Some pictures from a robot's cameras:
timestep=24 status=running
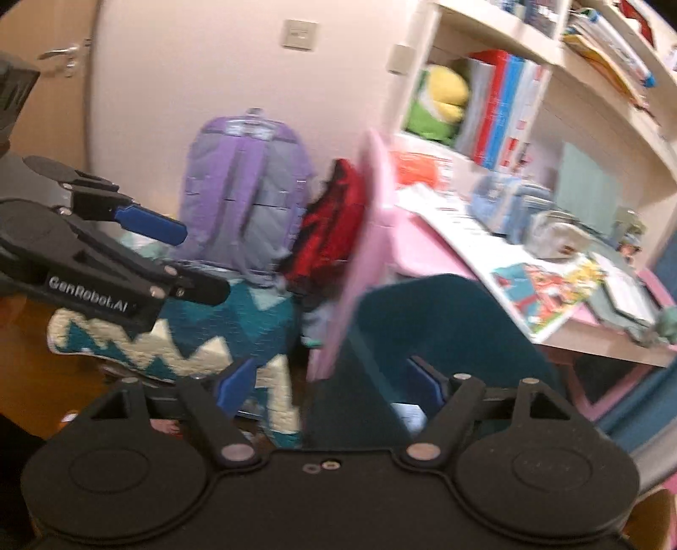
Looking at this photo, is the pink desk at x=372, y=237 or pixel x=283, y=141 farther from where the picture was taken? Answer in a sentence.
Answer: Of the two, the pink desk at x=372, y=237 and pixel x=283, y=141, the farther is pixel x=283, y=141.
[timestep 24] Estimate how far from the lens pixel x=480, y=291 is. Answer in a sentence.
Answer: Pixel x=480, y=291 has a depth from the camera of 371 mm.
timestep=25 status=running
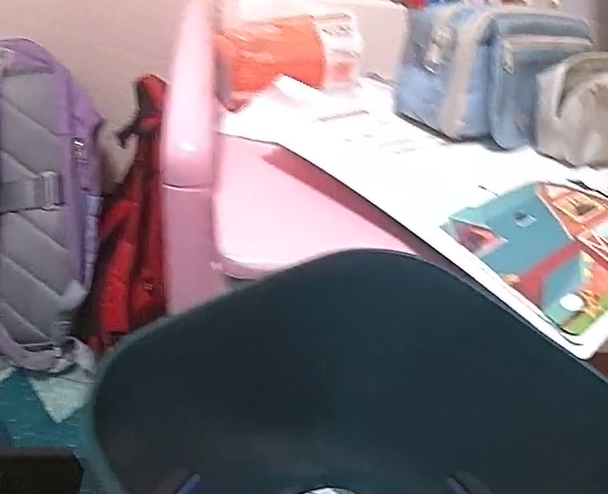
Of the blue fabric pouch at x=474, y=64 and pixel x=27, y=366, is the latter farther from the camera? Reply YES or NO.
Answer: YES
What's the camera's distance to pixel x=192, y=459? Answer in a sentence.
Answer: The scene depth at pixel x=192, y=459 is 338 mm.
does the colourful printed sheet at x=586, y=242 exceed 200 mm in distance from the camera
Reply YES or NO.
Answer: YES
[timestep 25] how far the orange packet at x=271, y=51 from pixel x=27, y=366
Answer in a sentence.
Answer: Measured point to point, the orange packet at x=271, y=51 and pixel x=27, y=366 are 486 mm apart.
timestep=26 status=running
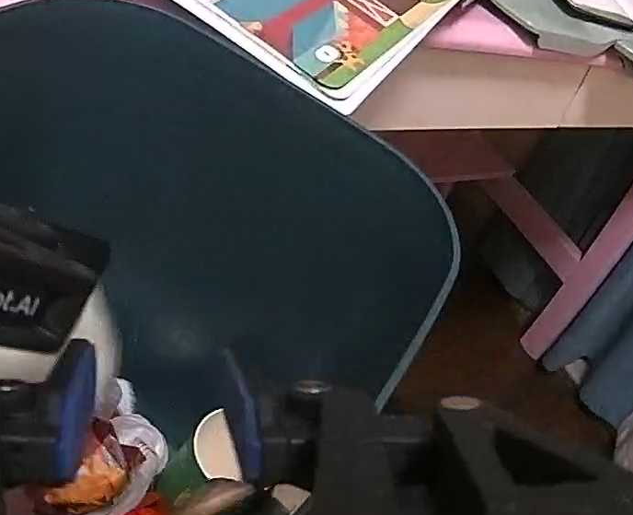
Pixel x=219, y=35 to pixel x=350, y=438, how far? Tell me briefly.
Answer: Straight-line distance, pixel x=219, y=35 to pixel x=350, y=438: 253 mm.
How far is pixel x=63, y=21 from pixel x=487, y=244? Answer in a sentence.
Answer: The estimated distance from pixel x=487, y=244 to pixel x=63, y=21 is 1286 mm.
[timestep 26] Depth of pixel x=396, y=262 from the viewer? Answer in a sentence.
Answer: The distance between the camera and pixel x=396, y=262 comes out to 288 mm.
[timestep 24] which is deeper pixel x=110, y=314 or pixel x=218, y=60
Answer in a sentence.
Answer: Between pixel x=110, y=314 and pixel x=218, y=60, the greater distance from the camera belongs to pixel x=218, y=60.
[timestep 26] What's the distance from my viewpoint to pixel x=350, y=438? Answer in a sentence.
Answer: Measured from the camera, pixel x=350, y=438 is 87 mm away.
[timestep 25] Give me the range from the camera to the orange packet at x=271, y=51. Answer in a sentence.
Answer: The scene depth at the orange packet at x=271, y=51 is 544 mm.
